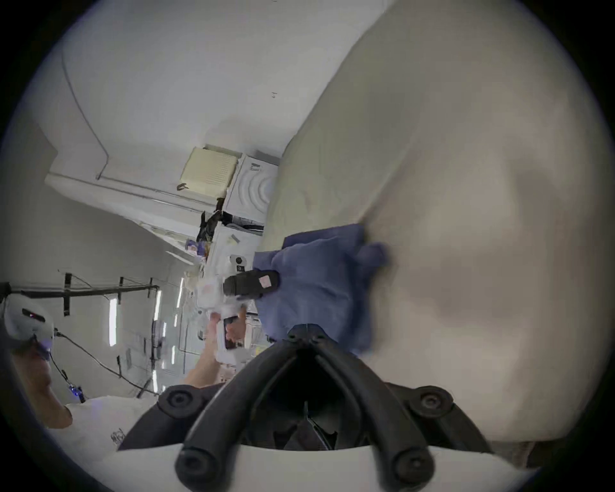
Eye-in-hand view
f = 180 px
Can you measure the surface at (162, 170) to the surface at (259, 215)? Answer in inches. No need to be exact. 70 inches
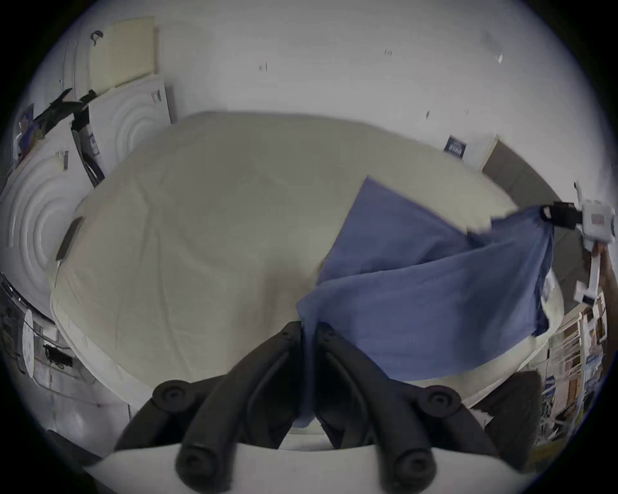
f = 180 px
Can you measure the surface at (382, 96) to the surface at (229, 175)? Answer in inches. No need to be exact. 38 inches
